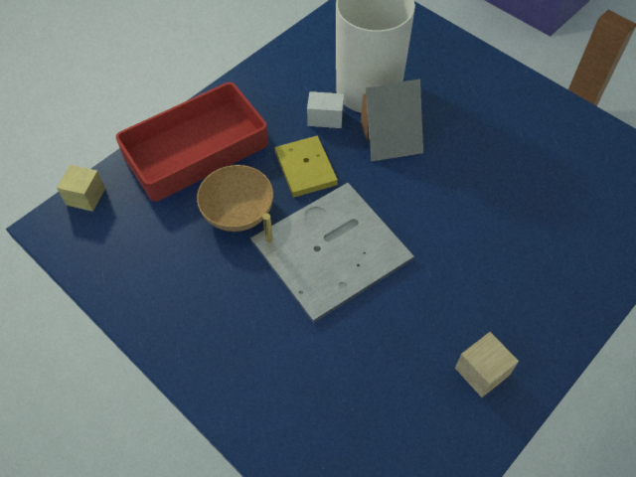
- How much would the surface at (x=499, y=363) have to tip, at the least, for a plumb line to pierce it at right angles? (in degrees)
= 0
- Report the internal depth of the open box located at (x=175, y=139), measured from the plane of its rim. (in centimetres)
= 4.4
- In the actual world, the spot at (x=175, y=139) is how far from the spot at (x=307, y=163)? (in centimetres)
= 25.0
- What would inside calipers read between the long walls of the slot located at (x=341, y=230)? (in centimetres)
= 1.6
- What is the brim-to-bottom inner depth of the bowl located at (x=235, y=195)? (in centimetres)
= 3.7
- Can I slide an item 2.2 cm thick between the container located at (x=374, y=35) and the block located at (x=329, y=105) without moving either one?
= no
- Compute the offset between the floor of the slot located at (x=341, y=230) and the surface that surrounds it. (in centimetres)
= 0.9
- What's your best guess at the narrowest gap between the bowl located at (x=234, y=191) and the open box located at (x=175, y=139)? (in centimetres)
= 2.9
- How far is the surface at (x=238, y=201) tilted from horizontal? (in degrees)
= 0
